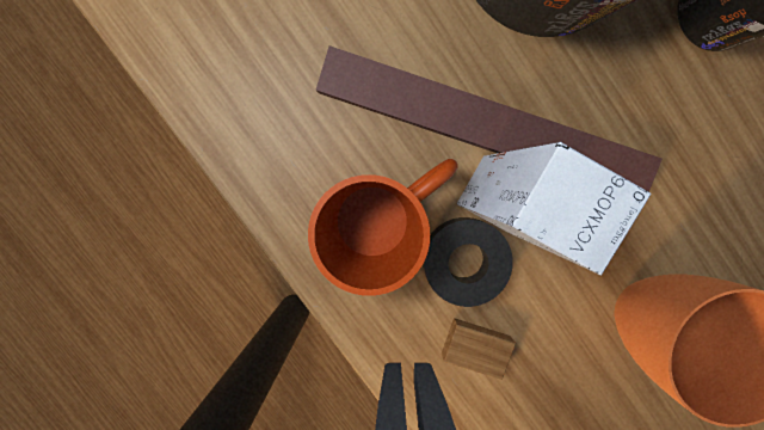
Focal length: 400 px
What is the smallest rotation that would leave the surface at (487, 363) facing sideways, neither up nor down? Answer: 90 deg.
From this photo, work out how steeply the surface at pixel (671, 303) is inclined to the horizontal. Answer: 88 deg.
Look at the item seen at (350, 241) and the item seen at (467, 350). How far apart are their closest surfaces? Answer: 7.3 cm.
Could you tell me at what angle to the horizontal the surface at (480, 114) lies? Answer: 0 deg.
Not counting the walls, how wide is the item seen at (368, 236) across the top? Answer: 6.9 cm.
